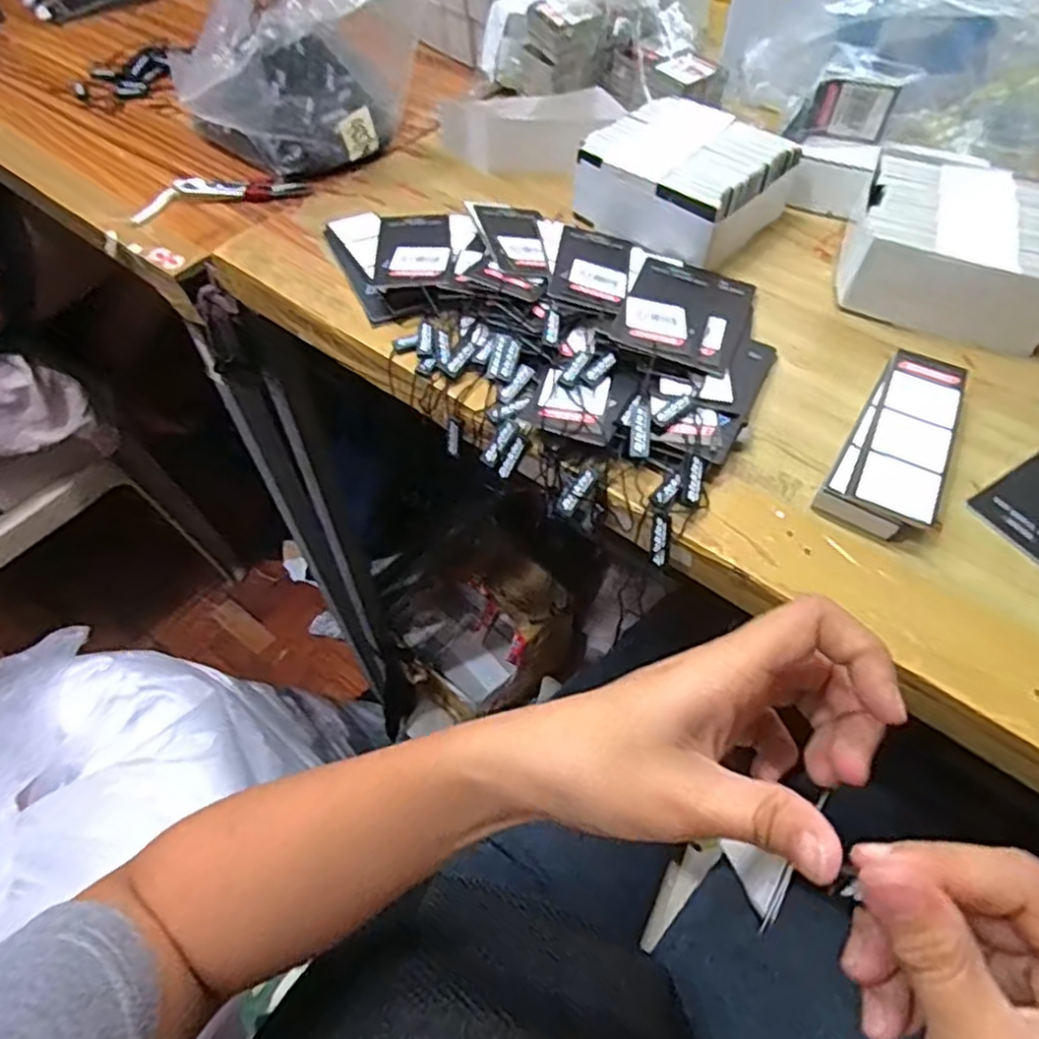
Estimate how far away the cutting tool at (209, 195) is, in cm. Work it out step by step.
Opposite edges: (130, 217), (310, 186)
Physical span across the line of sight ~ 14.1 cm
Span in the image = sqrt((310 - 130)**2 + (217 - 186)**2) = 183 px
Focal length ~ 710 px
Depth = focal length * physical span / span in the image = 710 * 14.1 / 183 = 54.7 cm
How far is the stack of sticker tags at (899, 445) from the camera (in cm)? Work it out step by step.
Opposite edges: (939, 361), (865, 534)
Physical span across the line of sight ~ 9.8 cm
Span in the image = sqrt((939 - 865)**2 + (534 - 361)**2) = 188 px
Depth = focal length * physical span / span in the image = 710 * 9.8 / 188 = 37.0 cm
